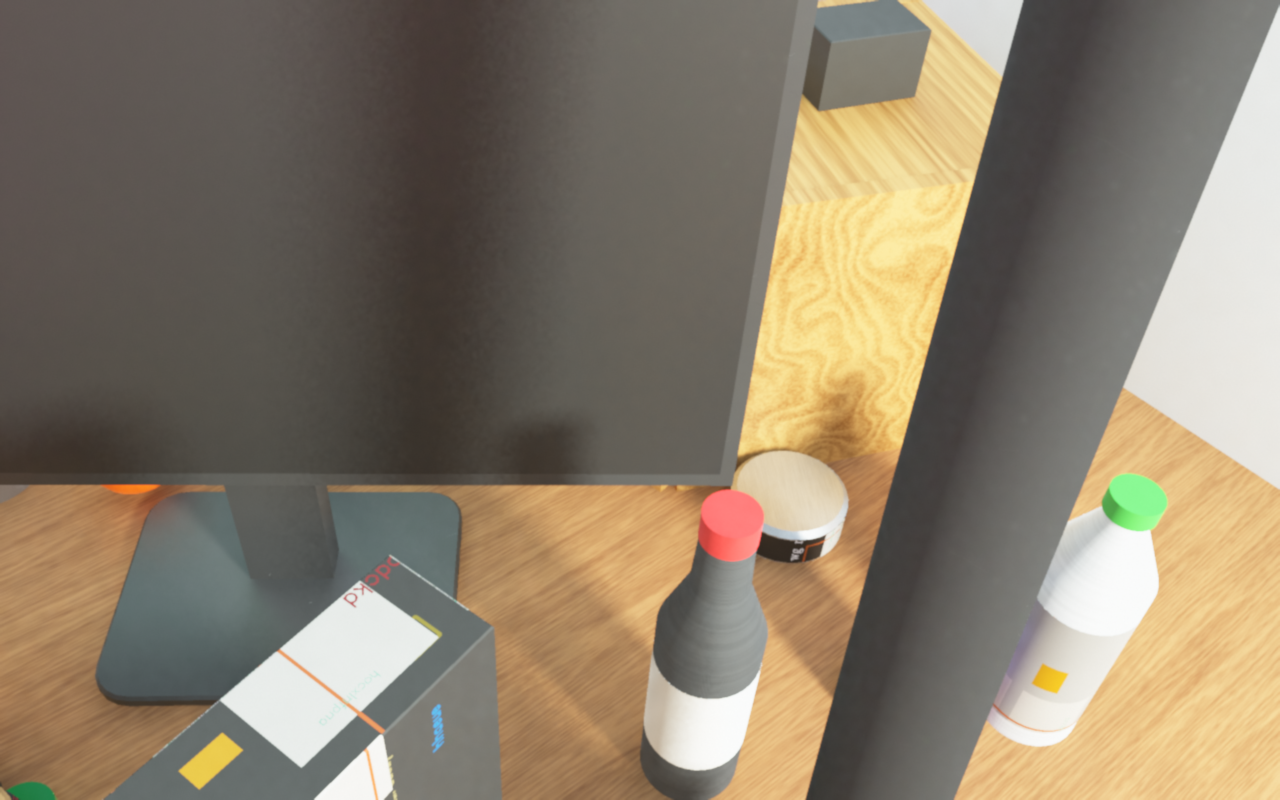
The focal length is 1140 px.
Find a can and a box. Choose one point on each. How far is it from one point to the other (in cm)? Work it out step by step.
Can: pixel (794, 504), depth: about 81.2 cm
Box: pixel (864, 54), depth: about 76.4 cm
Offset in the image plane: about 30.8 cm
Depth offset = 81.2 - 76.4 = 4.8 cm
Distance = sqrt(offset in the image plane^2 + depth offset^2) = sqrt(30.8^2 + 4.8^2) = 31.2 cm
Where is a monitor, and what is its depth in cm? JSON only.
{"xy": [372, 278], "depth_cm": 58.5}
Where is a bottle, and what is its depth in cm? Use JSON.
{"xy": [1082, 614], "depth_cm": 63.3}
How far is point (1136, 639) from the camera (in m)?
0.789
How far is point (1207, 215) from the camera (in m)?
0.855
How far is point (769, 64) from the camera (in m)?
0.514
